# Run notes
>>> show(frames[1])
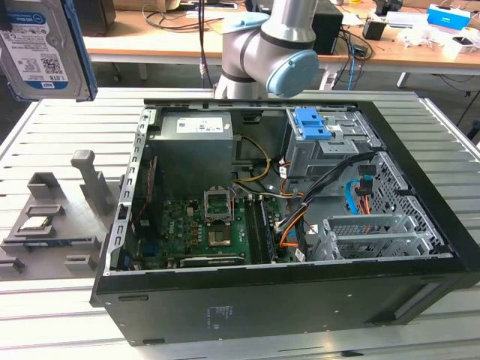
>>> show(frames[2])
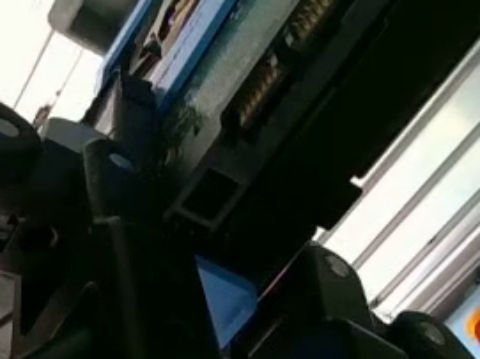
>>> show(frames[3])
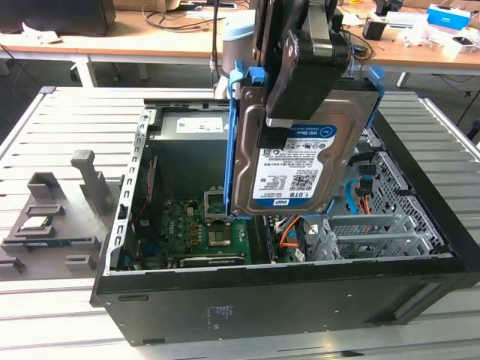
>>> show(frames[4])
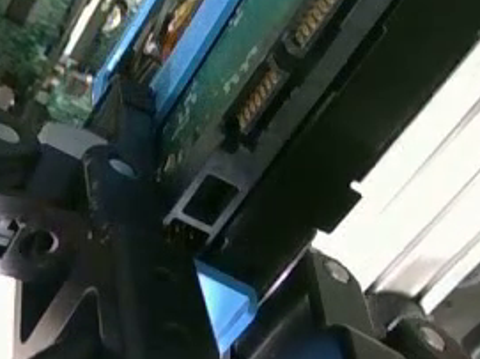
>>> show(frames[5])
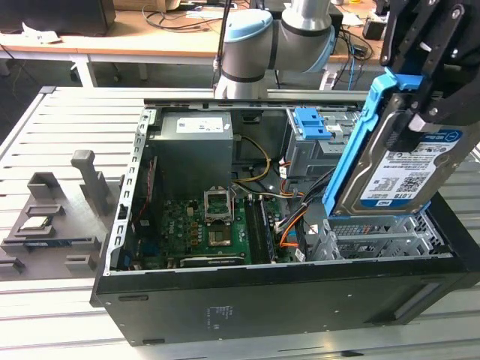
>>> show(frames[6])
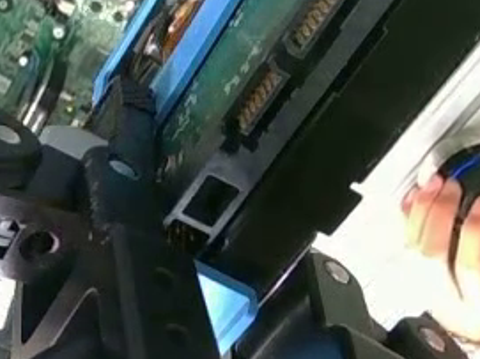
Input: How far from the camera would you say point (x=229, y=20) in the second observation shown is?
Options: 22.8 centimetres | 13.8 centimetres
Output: 13.8 centimetres
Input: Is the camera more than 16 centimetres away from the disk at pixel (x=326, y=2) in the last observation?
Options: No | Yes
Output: No
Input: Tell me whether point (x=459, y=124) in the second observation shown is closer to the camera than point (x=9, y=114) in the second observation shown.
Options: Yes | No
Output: No
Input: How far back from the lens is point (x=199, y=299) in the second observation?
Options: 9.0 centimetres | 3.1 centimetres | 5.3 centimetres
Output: 9.0 centimetres
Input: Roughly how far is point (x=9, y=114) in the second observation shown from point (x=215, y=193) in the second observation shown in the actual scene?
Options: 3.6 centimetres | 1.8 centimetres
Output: 3.6 centimetres
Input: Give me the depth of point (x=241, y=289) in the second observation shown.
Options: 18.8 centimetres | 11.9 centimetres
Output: 11.9 centimetres
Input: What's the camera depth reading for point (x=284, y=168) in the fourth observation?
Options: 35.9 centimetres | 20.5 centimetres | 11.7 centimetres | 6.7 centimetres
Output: 11.7 centimetres
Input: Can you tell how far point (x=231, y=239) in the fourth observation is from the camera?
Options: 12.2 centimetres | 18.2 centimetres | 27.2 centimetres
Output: 12.2 centimetres
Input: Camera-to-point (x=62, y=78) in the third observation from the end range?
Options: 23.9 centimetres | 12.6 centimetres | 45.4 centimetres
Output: 45.4 centimetres
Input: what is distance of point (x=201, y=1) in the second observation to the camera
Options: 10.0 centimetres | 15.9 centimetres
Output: 15.9 centimetres
